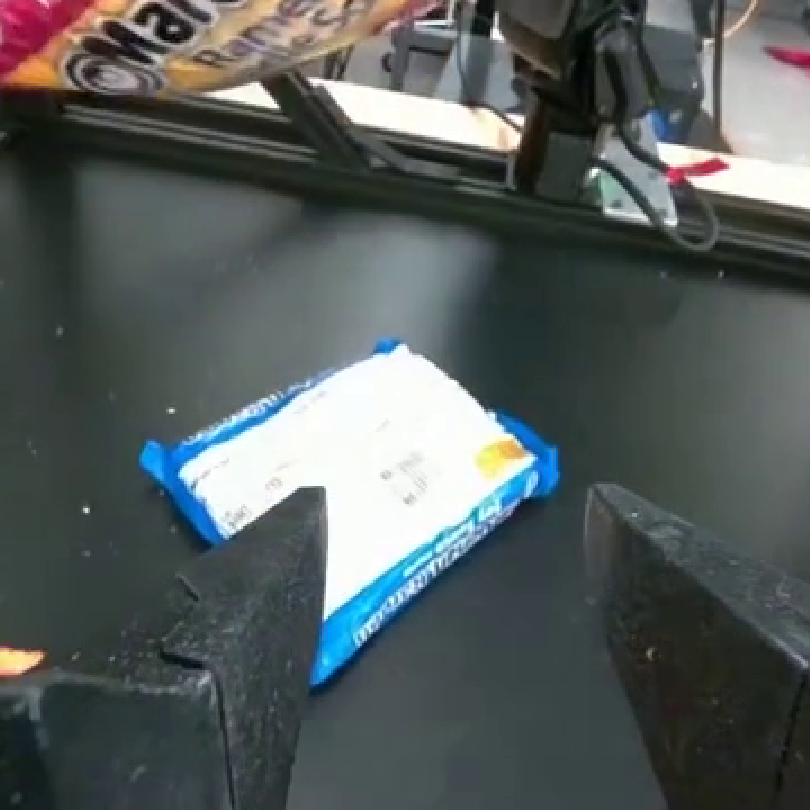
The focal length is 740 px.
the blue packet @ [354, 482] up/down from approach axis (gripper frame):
Down: 78 mm
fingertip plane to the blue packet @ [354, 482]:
167 mm
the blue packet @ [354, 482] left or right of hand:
Left
